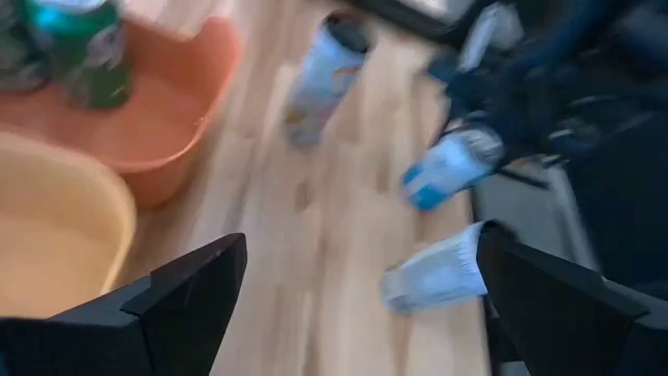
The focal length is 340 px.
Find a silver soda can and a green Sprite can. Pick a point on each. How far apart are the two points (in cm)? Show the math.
Silver soda can: at (335, 59), depth ≈ 31.3 cm
Green Sprite can: at (24, 68), depth ≈ 30.3 cm
Offset across the image ≈ 28.1 cm
Depth offset = 31.3 − 30.3 = 1.0 cm
Distance = √(offset across the image² + depth offset²) = √(28.1² + 1.0²) = 28.1 cm
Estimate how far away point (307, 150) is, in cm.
43.6
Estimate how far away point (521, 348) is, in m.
0.087
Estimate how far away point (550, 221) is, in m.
2.110
